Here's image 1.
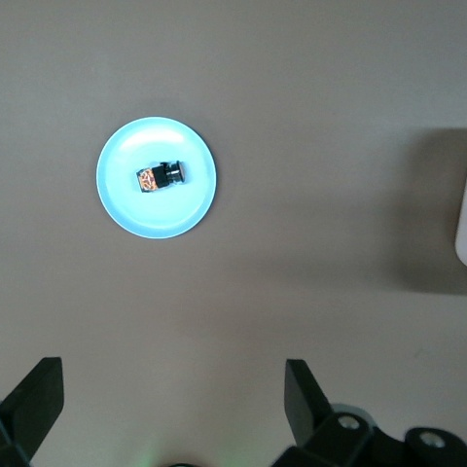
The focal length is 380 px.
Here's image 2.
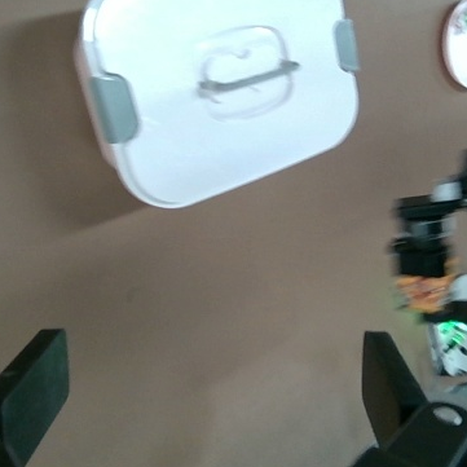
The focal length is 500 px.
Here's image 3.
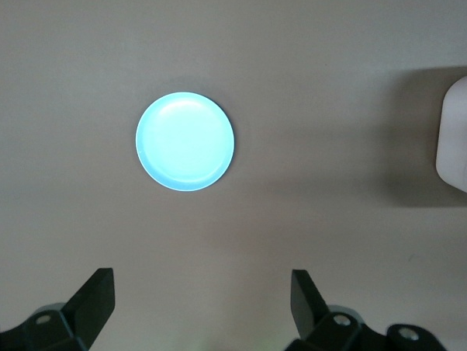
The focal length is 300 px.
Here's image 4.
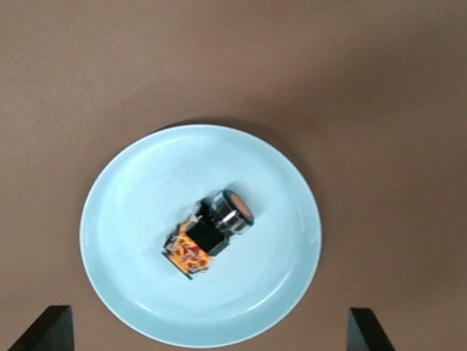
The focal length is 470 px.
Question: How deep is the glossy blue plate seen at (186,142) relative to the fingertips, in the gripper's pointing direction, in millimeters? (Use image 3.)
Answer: About 417 millimeters.

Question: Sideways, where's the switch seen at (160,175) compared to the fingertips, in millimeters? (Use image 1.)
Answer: Just about 45 millimeters to the left.

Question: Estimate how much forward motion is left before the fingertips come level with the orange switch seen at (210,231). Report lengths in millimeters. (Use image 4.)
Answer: Approx. 182 millimeters.

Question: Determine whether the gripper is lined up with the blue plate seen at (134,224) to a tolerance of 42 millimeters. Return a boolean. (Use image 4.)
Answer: False

